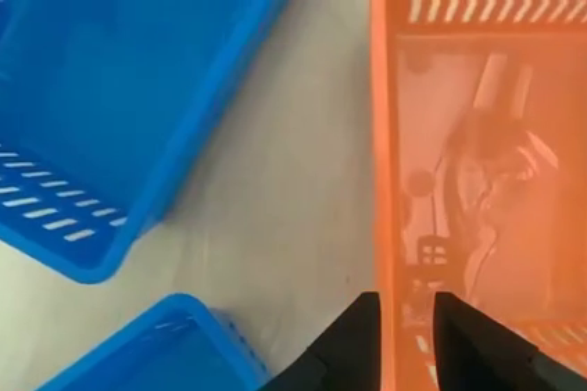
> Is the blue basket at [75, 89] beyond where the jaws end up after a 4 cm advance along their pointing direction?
Yes
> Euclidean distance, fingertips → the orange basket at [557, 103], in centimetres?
Approx. 13.3 cm
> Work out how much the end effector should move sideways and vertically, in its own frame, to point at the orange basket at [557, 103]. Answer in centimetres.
Right: 7.3 cm, then up: 4.8 cm
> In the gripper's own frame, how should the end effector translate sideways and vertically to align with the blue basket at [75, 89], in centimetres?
Left: 12.1 cm, then up: 5.3 cm
